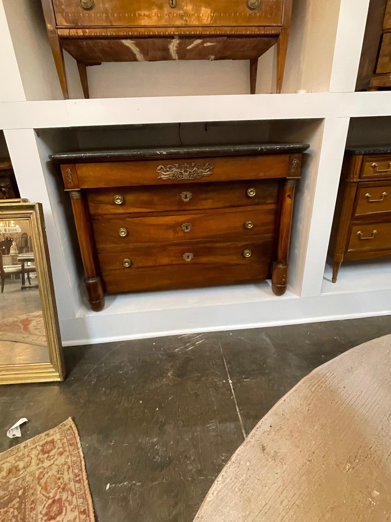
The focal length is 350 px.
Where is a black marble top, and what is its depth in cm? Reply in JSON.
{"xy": [179, 151], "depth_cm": 159.3}
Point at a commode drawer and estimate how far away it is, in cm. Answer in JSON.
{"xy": [181, 197], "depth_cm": 175.0}
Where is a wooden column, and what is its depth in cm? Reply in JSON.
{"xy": [87, 250], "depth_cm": 173.8}
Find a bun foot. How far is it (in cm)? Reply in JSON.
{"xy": [279, 278], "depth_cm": 190.9}
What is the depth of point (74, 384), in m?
1.636
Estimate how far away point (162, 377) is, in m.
1.649
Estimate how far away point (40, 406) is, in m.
1.527
